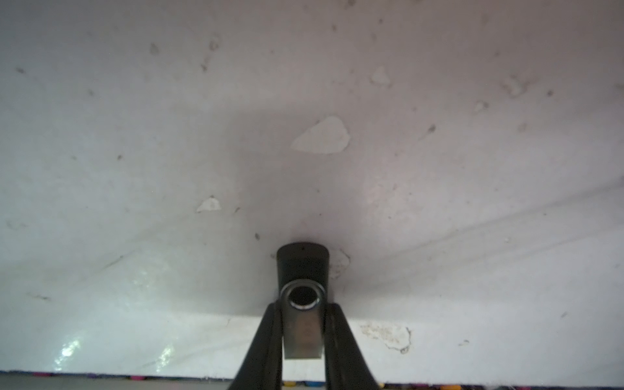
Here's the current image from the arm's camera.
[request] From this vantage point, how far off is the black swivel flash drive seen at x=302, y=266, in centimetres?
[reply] 8.2 centimetres
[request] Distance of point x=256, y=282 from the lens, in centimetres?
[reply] 9.3 centimetres
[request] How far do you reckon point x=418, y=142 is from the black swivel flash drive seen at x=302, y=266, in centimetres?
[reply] 5.6 centimetres
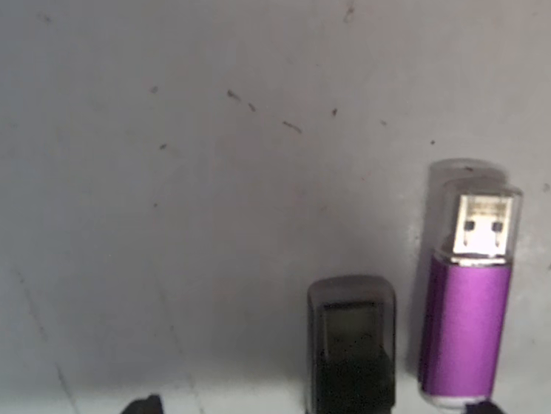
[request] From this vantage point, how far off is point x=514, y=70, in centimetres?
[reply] 9.7 centimetres
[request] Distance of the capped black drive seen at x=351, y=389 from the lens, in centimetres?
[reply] 11.3 centimetres
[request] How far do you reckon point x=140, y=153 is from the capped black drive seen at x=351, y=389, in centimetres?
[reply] 6.5 centimetres
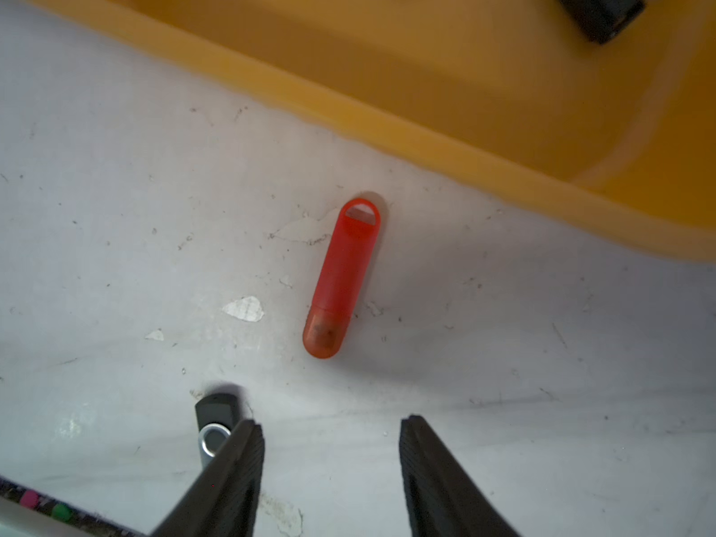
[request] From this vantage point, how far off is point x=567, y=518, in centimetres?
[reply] 14.4 centimetres
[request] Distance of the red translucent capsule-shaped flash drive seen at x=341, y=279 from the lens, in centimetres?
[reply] 12.1 centimetres
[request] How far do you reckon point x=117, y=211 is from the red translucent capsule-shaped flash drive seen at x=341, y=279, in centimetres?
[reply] 10.6 centimetres
